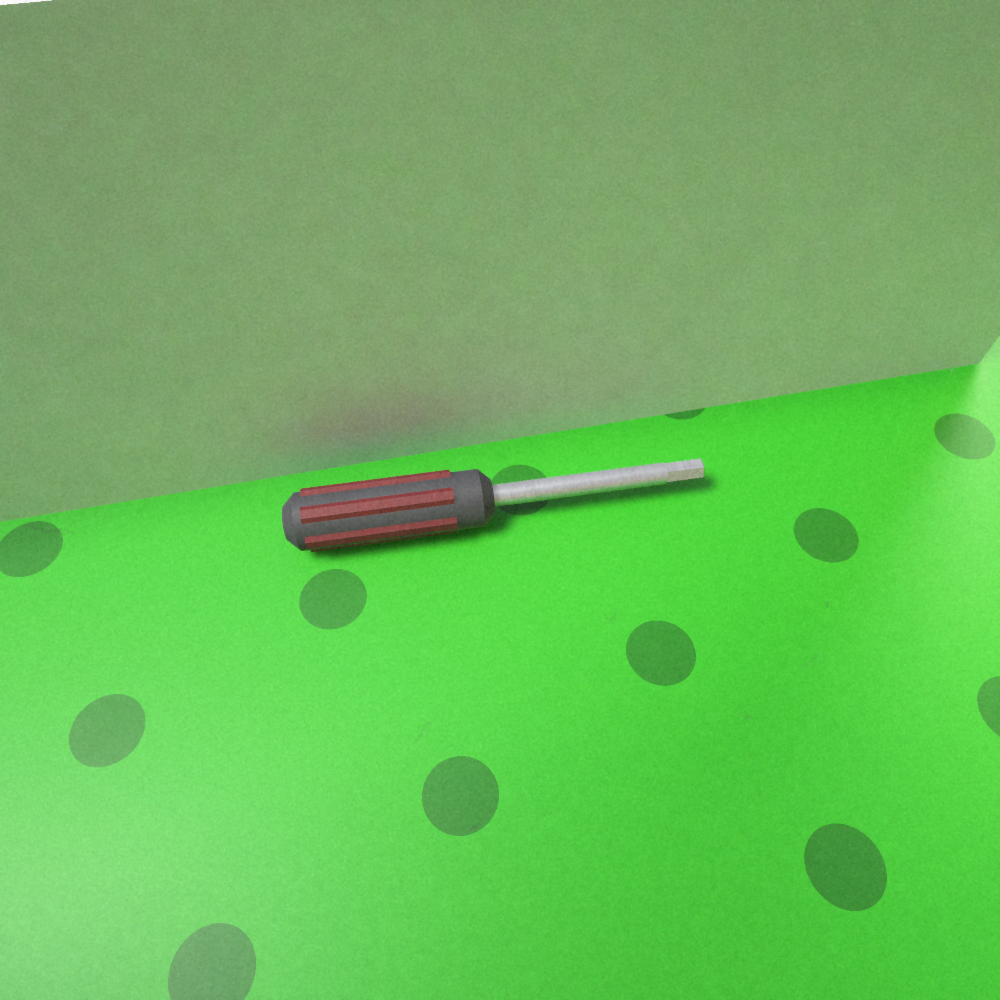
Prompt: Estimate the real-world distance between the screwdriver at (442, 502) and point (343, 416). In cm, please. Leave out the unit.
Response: 3

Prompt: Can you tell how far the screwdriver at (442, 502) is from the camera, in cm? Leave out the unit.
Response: 19

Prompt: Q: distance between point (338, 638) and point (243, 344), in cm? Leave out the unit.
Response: 7

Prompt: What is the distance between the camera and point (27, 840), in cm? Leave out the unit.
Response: 16

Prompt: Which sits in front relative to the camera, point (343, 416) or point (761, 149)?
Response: point (761, 149)

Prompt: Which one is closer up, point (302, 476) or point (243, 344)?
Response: point (243, 344)

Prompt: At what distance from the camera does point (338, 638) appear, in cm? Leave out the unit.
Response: 19

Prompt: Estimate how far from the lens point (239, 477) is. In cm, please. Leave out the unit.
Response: 21

